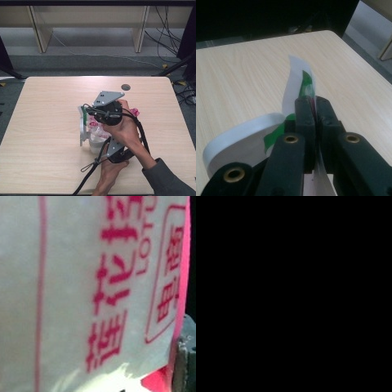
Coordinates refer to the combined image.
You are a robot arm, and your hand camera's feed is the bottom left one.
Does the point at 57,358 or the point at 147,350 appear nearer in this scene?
the point at 57,358

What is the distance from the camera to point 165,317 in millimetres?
78

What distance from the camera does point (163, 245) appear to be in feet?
0.219

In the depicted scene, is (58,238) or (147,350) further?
(147,350)

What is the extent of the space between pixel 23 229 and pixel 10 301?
12mm

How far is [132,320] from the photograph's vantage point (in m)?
0.068

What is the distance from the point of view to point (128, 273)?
2.42 inches

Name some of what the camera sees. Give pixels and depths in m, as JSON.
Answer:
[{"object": "pack", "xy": [16, 307], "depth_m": 0.047}]

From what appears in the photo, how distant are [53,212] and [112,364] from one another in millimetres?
41

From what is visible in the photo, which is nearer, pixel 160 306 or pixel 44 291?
pixel 44 291

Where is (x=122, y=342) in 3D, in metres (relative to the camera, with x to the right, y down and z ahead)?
(0.006, 0.013, 0.068)

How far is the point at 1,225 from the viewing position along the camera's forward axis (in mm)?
42

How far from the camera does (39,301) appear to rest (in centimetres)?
5.0

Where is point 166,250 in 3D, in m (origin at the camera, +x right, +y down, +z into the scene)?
(0.018, -0.011, 0.068)

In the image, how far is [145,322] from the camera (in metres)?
0.072

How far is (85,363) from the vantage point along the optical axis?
0.203 ft

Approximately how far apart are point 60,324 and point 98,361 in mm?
16
